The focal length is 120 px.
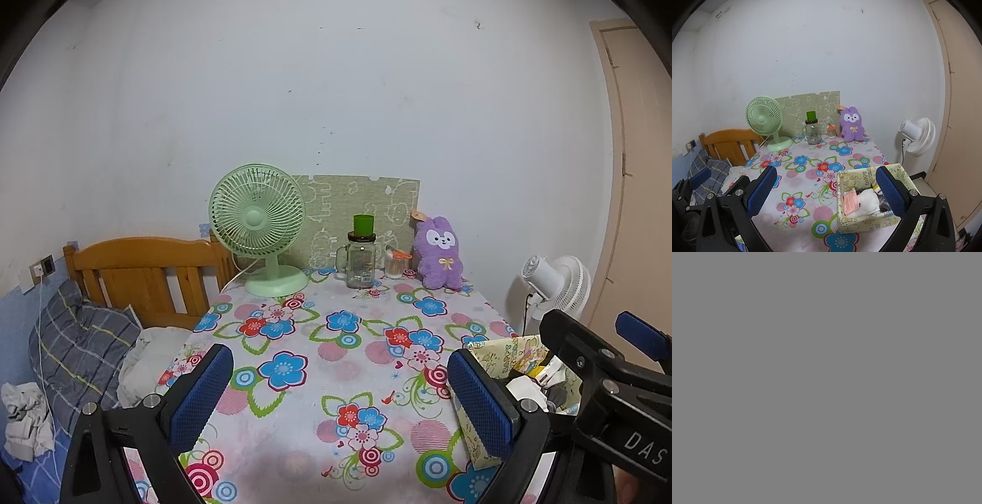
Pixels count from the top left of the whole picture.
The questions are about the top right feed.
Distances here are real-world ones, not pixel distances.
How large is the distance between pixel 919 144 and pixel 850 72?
64.1 cm

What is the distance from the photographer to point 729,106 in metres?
0.706

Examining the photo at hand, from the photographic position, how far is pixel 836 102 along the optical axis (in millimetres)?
747

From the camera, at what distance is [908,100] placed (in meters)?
0.730

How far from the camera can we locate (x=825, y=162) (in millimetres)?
521

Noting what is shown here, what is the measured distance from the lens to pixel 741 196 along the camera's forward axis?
61 mm

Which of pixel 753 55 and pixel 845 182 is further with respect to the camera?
pixel 753 55

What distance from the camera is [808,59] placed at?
0.636 metres

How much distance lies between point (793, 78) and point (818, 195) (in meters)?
0.664

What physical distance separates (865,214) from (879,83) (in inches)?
29.66

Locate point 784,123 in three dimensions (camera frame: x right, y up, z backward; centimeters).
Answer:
(-28.9, 6.2, -79.1)

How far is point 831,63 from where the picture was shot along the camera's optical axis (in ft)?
2.128

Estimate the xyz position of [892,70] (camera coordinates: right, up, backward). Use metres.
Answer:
(0.461, 0.432, -0.655)

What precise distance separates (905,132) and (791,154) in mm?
710

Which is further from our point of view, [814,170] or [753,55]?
[753,55]

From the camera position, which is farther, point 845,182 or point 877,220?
point 845,182

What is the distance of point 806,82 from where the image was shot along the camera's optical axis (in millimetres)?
693
